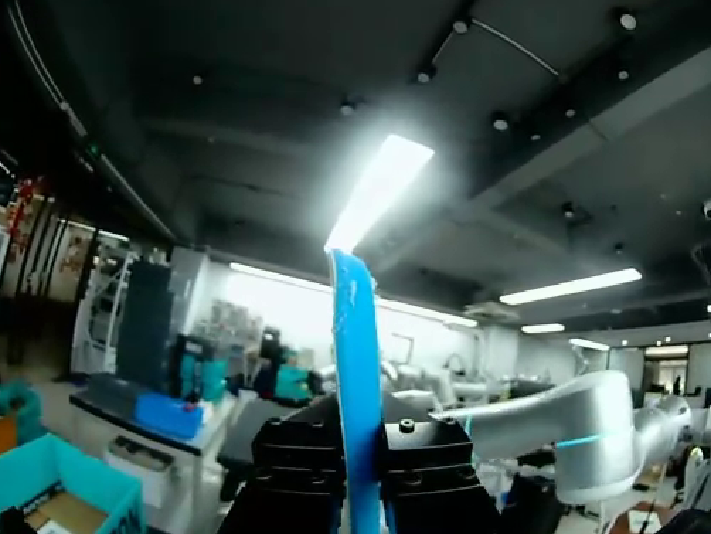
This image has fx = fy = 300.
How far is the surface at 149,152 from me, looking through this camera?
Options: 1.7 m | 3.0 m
3.0 m
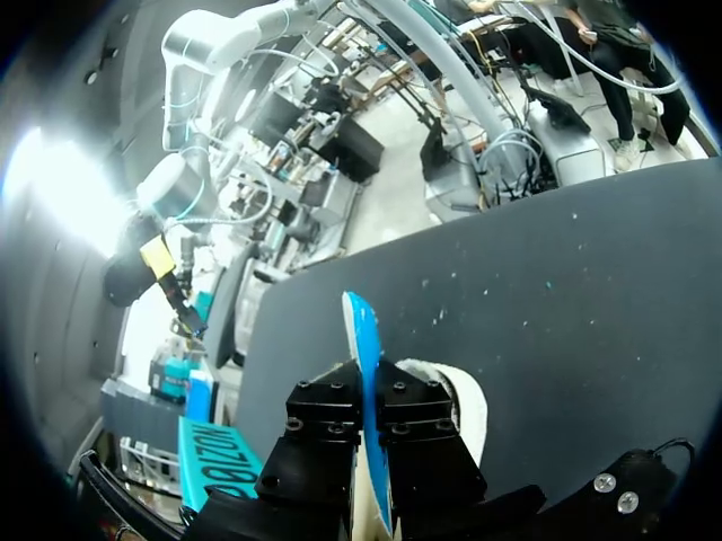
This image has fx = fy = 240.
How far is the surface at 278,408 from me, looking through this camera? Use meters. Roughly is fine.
0.3 m.
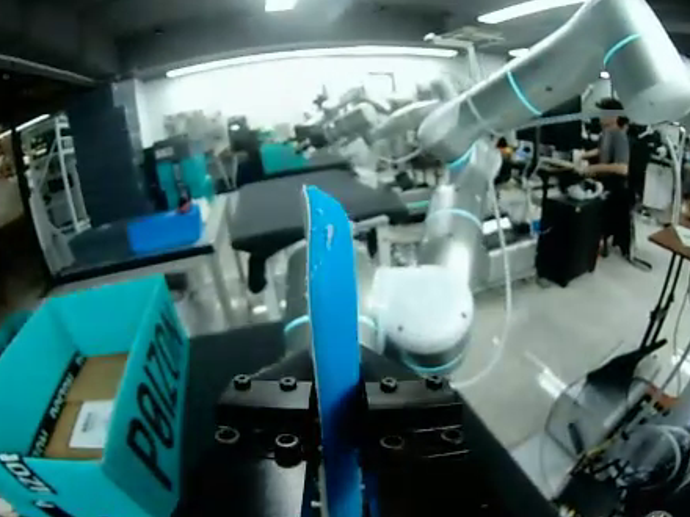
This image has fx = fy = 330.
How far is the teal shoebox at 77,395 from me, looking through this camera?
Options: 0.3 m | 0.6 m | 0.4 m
0.4 m
